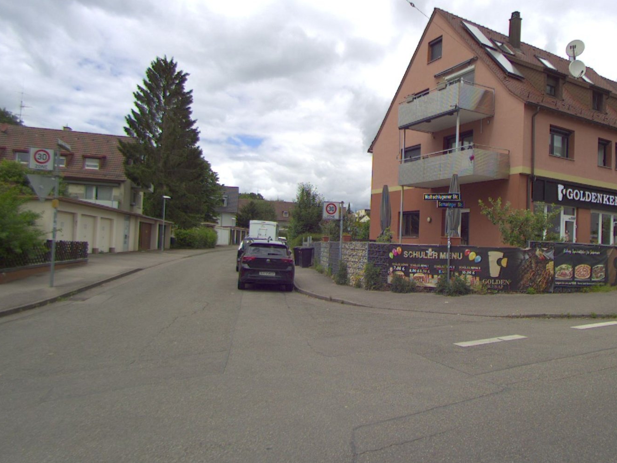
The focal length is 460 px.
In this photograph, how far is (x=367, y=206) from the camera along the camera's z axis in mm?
28094

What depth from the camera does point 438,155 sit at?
22.3 metres

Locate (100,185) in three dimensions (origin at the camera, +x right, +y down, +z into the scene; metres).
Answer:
(-20.33, -4.36, 47.77)

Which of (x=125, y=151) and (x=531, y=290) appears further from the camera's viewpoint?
(x=125, y=151)

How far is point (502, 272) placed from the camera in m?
12.3

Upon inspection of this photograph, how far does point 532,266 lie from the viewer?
40.1 ft

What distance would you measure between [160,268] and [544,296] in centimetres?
1470

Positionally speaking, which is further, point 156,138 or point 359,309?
point 156,138

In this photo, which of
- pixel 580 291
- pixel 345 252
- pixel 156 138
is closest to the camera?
pixel 580 291

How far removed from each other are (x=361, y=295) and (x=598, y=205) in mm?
15023

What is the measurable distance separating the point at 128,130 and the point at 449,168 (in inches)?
1485

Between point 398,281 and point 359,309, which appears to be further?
point 398,281

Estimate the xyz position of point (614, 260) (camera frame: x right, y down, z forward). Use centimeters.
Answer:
(940, 85, 1313)

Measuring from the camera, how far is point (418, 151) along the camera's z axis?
23858 millimetres

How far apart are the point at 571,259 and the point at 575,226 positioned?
28.1 feet

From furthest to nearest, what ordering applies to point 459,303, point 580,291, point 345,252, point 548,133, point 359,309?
point 548,133 → point 345,252 → point 580,291 → point 459,303 → point 359,309

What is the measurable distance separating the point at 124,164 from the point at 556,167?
3842 centimetres

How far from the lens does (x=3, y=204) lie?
46.2 feet

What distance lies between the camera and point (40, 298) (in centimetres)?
1115

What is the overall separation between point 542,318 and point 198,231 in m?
42.7

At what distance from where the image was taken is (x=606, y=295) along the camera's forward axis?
11.1 metres

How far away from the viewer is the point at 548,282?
12.2 meters

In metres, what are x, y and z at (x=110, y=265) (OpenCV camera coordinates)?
(-7.38, 1.24, 18.10)
